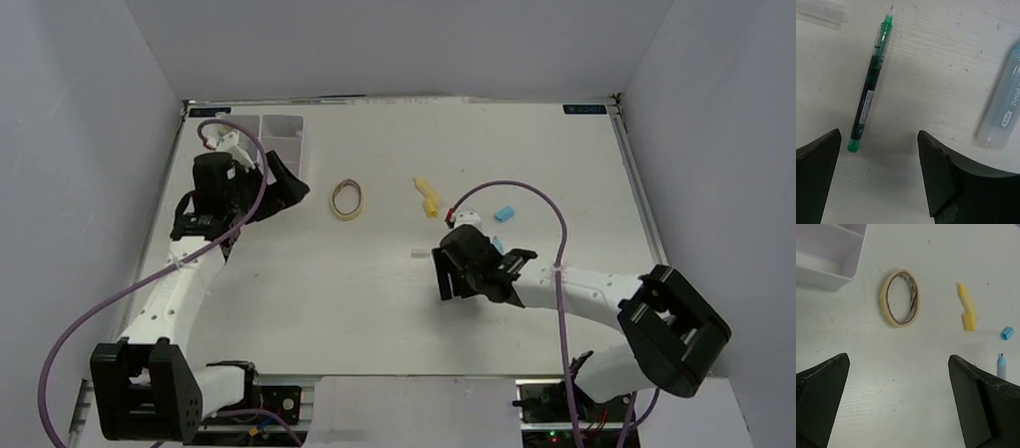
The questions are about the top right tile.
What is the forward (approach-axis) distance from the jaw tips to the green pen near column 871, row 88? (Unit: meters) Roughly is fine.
Close to 0.03 m.
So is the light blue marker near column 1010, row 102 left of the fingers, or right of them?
Going by the photo, right.
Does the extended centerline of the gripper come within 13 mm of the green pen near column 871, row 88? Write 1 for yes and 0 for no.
0
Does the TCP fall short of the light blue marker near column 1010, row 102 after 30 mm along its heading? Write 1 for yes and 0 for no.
0
